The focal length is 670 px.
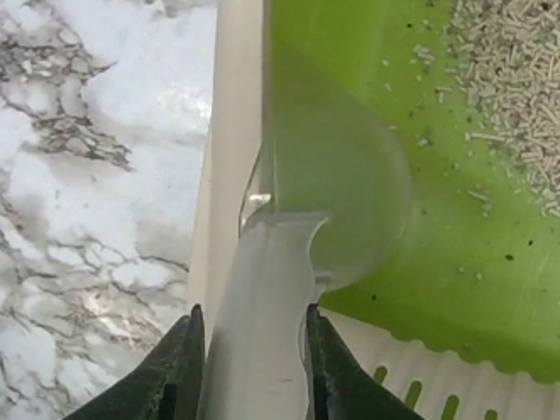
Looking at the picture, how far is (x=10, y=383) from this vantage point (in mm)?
368

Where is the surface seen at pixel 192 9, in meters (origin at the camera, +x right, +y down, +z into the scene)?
(-0.045, -0.102, 0.343)

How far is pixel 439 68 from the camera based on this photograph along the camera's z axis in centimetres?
29.6

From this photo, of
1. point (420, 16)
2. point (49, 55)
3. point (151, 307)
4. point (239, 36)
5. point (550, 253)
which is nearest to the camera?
point (239, 36)

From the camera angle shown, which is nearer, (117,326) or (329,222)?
(329,222)

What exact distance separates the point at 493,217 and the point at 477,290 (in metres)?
0.032

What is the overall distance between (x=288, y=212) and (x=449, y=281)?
0.459 ft

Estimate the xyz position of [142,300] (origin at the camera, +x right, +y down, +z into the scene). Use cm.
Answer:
(-7.1, 4.7, 34.1)

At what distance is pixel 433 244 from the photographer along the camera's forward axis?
29.3cm

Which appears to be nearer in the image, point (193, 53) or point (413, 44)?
point (413, 44)

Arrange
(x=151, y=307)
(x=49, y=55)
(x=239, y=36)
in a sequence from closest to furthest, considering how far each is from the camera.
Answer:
(x=239, y=36), (x=151, y=307), (x=49, y=55)

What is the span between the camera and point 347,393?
9.6cm

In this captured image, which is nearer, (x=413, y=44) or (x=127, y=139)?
(x=413, y=44)

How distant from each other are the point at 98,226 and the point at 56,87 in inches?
3.24

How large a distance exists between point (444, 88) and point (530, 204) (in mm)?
63

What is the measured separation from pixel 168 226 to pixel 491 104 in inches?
6.52

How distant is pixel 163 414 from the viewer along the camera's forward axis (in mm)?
92

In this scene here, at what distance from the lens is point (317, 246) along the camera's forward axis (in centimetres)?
17.3

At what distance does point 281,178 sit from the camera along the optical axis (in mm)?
178

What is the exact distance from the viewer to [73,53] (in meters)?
0.367

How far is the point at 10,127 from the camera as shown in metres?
0.379

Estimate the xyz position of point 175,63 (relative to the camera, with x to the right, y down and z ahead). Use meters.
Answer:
(-0.054, -0.075, 0.344)

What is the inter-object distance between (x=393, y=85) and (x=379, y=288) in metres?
0.092
